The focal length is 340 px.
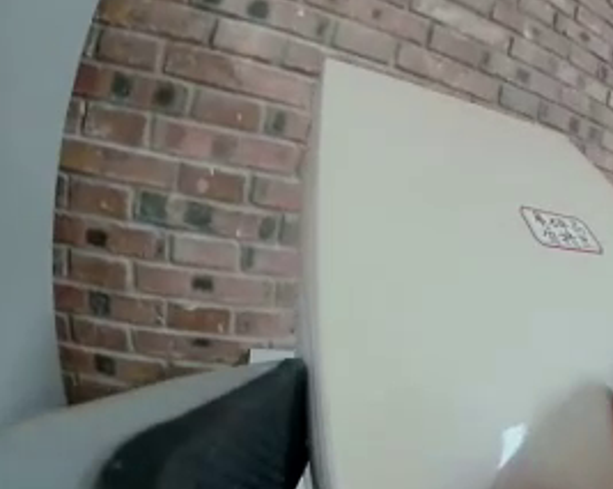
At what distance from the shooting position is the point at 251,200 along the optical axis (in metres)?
0.608

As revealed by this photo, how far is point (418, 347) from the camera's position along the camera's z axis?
8.1cm

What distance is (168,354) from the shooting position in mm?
661

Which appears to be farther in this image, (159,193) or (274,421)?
(159,193)

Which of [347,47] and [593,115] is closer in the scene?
[347,47]

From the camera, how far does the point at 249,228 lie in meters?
0.620

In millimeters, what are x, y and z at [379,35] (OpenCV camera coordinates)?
(106, -370, 547)

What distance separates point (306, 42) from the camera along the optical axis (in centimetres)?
54.5

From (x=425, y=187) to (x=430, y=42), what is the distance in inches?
23.45

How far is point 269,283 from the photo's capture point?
0.647m

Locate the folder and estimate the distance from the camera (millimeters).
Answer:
[462,370], 78 millimeters

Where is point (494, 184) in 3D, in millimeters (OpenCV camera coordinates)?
(70, -22, 117)

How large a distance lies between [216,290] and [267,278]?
88 millimetres

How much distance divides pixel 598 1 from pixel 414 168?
3.256 feet

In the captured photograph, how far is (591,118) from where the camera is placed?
62.0 cm

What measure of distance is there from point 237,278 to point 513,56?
703mm

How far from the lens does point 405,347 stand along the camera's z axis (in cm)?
8.1

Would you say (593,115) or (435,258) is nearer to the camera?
(435,258)
